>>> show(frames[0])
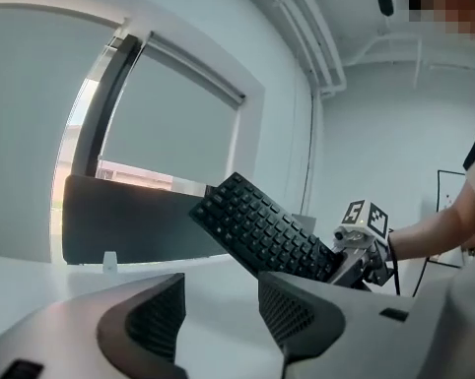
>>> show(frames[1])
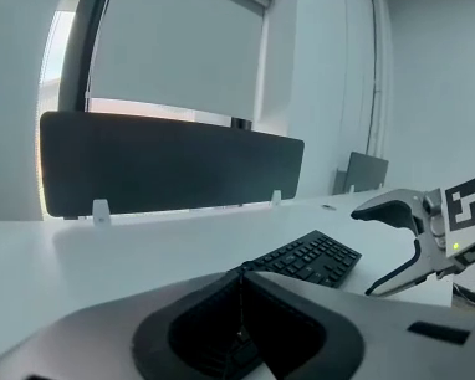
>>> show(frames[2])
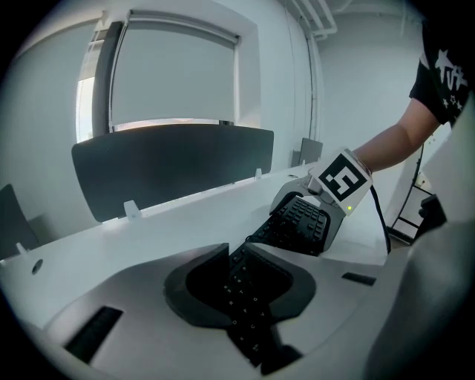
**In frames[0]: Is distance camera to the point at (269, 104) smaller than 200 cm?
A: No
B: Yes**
B

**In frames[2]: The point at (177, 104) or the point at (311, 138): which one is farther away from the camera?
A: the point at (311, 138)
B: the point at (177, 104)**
A

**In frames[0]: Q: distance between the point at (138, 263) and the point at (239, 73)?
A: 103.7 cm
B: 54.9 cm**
A

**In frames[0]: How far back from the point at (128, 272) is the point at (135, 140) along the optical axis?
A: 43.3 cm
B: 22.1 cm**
B

